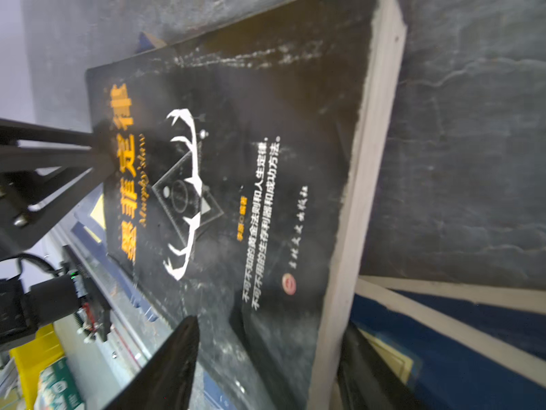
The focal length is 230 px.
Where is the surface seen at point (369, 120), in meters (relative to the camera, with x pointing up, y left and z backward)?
(0.022, -0.027, -0.065)

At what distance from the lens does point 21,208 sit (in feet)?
0.476

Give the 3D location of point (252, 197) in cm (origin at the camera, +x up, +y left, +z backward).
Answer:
(0.3, 0.8, -8.9)

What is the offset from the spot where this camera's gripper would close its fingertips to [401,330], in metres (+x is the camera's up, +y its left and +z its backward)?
(-0.002, -0.059, -0.004)

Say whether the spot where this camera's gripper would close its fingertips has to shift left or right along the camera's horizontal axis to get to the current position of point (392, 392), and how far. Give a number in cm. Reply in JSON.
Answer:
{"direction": "right", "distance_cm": 3.5}

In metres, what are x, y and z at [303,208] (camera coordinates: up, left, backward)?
(-0.001, -0.010, -0.076)

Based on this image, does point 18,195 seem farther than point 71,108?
No

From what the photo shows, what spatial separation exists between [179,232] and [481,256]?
5.15 inches

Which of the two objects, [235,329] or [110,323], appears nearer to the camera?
[235,329]

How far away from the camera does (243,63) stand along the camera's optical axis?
3.34 inches

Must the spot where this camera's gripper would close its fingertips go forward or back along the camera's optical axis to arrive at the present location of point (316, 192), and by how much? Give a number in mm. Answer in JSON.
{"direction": "back", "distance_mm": 23}

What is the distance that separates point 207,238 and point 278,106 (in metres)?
0.066

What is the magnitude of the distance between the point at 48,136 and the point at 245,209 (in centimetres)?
19.1

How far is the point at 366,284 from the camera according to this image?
10.7 centimetres

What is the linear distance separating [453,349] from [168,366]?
10.1 centimetres

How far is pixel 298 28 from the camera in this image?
7.1 centimetres

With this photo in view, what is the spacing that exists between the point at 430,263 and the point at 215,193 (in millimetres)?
92

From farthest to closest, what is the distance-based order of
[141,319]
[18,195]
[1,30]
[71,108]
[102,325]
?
[1,30]
[102,325]
[71,108]
[141,319]
[18,195]

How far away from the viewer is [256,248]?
9.0 cm

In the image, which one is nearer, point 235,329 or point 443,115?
point 443,115

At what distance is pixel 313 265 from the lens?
0.076 m

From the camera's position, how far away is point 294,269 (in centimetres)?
8.0

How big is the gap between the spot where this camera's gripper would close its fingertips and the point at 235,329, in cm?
1.6

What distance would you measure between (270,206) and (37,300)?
0.437 m

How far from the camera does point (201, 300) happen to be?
11.9 cm

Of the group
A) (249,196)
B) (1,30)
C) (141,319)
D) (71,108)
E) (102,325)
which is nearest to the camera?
(249,196)

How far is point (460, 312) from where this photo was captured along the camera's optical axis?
0.288 ft
